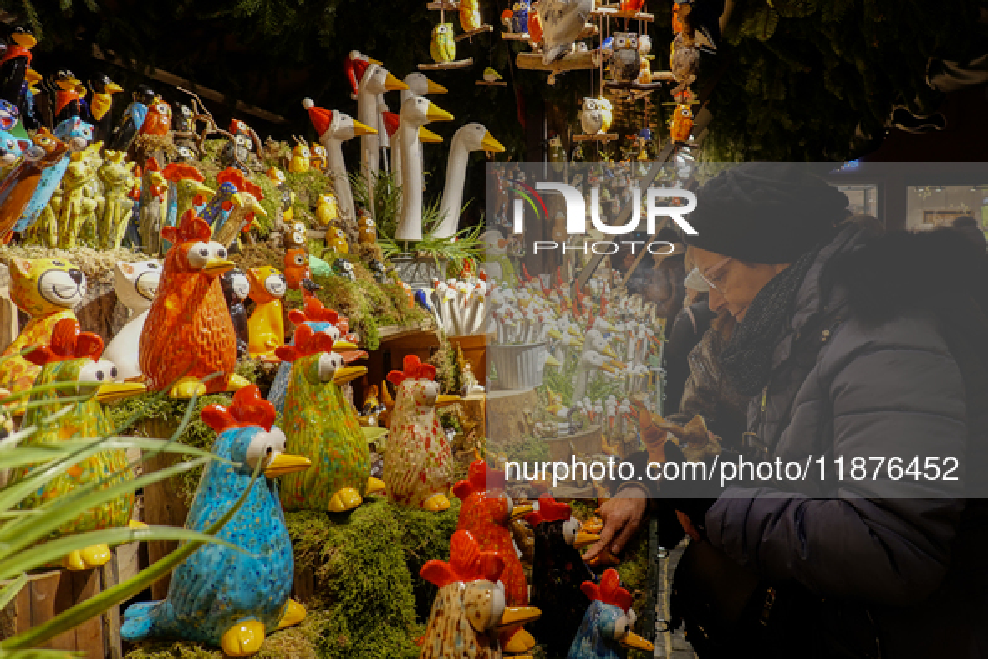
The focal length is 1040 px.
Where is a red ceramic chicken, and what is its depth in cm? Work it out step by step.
Position in the image: (495, 537)
Edge pixels: (477, 460), (525, 651)
Size in the image = sqrt((525 - 477)**2 + (651 - 460)**2) = 197 px
Real size ~ 21.4 cm
Distance from the camera = focal length * real size / size in the image = 1040 * 21.4 / 197 = 113.0 cm
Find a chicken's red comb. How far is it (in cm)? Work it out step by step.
Position in the image: (463, 564)
Edge pixels: (418, 572), (502, 559)
Size in the image = sqrt((502 - 418)**2 + (572 - 559)**2) = 85 px
Real size ~ 8.2 cm
Distance from the camera = focal length * real size / size in the image = 1040 * 8.2 / 85 = 100.3 cm
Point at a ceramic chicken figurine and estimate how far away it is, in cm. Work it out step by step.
Position in the image: (258, 529)
Edge pixels: (211, 643), (254, 385)
Size in the image = sqrt((254 - 211)**2 + (643 - 385)**2) = 262 px
Real size ~ 24.0 cm
Distance from the camera = focal length * real size / size in the image = 1040 * 24.0 / 262 = 95.3 cm
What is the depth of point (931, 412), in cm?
79.0
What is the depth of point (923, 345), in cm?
79.7
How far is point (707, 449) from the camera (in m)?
0.914
